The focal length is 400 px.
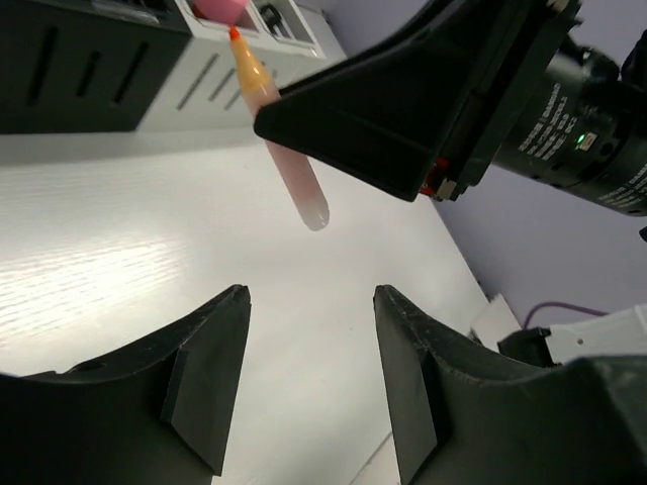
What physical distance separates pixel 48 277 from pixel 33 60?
0.473ft

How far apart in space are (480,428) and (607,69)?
0.584 feet

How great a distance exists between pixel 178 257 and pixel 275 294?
10.7 centimetres

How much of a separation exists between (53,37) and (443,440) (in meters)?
0.308

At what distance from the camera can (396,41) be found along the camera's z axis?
0.583ft

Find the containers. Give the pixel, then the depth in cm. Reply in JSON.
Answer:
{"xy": [82, 71], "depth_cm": 28.0}

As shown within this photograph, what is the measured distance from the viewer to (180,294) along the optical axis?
0.341 metres

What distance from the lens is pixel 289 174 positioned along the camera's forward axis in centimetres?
19.0

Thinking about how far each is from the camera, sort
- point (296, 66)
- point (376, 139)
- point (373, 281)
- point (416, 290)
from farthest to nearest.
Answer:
1. point (416, 290)
2. point (373, 281)
3. point (296, 66)
4. point (376, 139)

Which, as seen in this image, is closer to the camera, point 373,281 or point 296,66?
point 296,66

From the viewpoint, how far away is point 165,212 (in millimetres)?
365

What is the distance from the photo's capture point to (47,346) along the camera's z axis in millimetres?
261

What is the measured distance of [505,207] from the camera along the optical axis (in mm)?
758

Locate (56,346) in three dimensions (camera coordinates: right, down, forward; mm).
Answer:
(-182, 66, 264)

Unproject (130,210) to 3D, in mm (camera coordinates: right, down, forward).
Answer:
(-170, -33, 342)

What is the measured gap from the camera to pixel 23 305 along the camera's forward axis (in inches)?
10.29

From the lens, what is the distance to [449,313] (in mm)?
645

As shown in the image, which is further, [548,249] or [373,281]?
[548,249]
